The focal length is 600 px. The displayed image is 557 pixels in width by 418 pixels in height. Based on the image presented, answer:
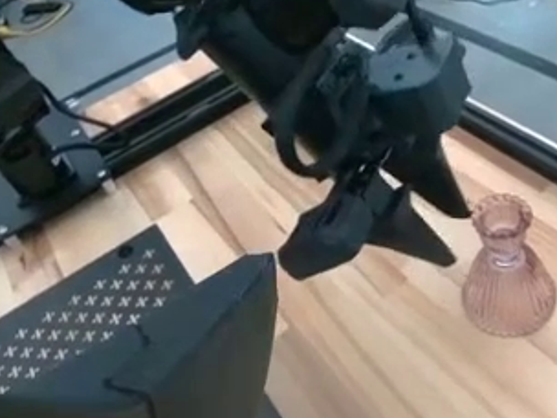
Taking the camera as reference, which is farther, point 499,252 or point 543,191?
point 543,191

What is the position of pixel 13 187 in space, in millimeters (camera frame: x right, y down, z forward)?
(-273, -24, 674)

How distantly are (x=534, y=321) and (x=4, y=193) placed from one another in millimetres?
565

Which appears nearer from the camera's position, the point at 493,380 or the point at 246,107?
the point at 493,380

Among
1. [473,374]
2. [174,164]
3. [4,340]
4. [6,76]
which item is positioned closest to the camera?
[4,340]

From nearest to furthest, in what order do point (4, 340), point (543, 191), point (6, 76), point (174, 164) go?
point (4, 340) < point (543, 191) < point (6, 76) < point (174, 164)

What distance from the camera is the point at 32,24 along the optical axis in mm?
3492

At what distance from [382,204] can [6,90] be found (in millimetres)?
414

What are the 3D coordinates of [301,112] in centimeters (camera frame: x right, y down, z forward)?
(1.4, -5.4, 33.1)

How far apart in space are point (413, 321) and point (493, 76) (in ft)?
5.846

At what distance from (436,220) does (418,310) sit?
0.089 m

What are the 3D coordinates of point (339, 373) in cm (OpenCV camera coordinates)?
(4.6, 11.9, 43.7)

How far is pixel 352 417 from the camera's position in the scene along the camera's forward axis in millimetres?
411

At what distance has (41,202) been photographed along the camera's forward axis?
2.199 feet

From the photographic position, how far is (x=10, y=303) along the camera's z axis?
23.75 inches

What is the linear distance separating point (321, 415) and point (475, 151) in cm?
28.3

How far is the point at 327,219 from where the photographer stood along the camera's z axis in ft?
1.026

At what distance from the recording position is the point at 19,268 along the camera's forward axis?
63.7 centimetres

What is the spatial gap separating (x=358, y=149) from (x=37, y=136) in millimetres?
428

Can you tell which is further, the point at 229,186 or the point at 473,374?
the point at 229,186

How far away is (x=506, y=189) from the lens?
50.3 cm

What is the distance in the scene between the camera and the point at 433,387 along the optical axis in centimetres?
40.5

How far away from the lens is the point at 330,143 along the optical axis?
0.339m
